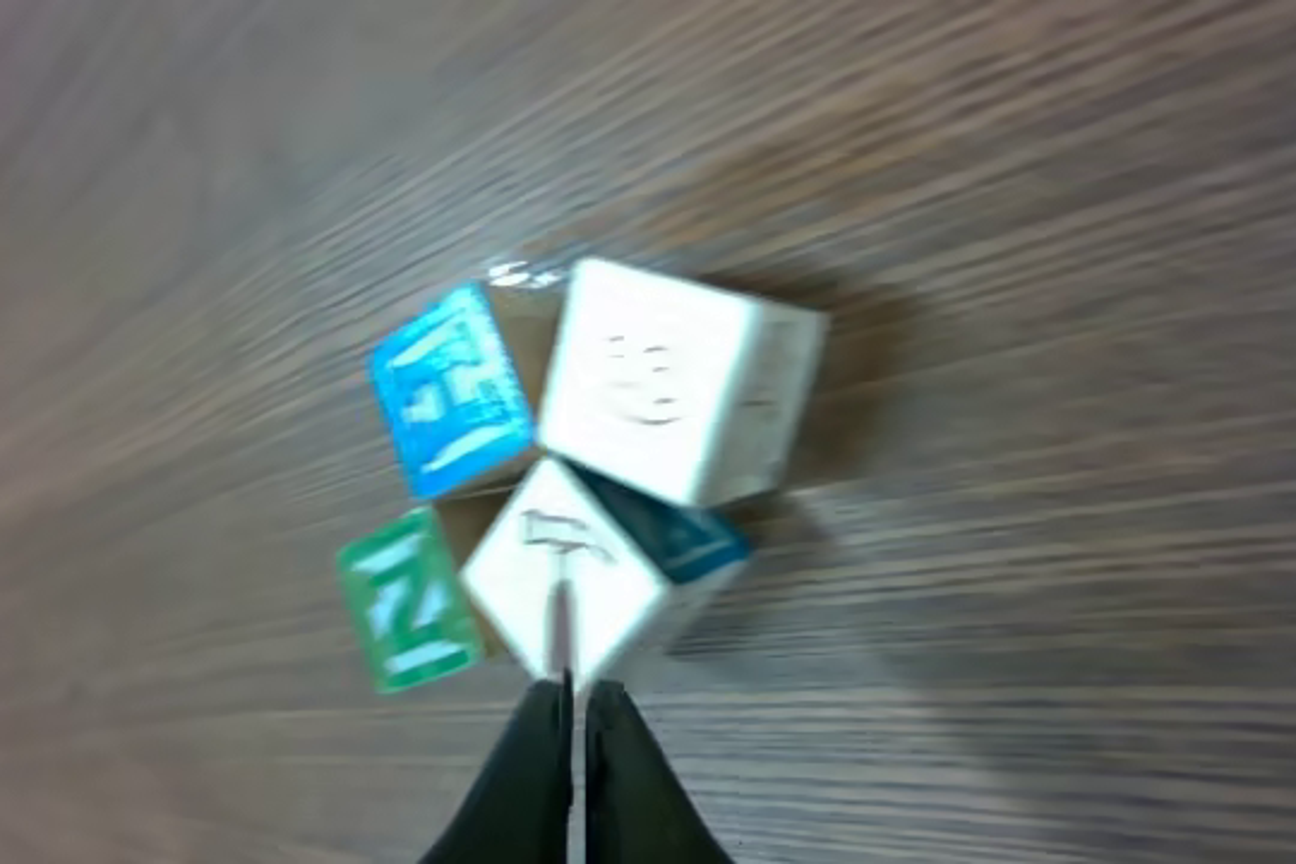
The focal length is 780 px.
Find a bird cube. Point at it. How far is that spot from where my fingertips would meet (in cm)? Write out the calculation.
Where the fingertips would meet: pixel (576, 716), depth ≈ 9.5 cm
Bird cube: pixel (459, 363), depth ≈ 13.2 cm
Ahead = object depth - fingertip depth = 13.2 - 9.5 = 3.7 cm
Right of the fingertips ≈ -2.0 cm
Down from the fingertips ≈ -4.6 cm
Total distance = √(ahead² + right² + down²) = √(3.7² + (-2.0)² + (-4.6)²) = 6.2 cm
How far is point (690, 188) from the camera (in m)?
0.14
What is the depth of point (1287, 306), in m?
0.09
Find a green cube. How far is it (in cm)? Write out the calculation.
Pixel: (411, 613)
Edges: (380, 528), (435, 677)
Apparent size = √((435 - 380)² + (677 - 528)²) = 159 px
True size ≈ 2.9 cm
Depth = focal length · true size / apparent size = 780 · 2.9 / 159 = 14.2 cm
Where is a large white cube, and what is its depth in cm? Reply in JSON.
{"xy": [685, 358], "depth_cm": 10.7}
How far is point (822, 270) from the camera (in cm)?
12.6
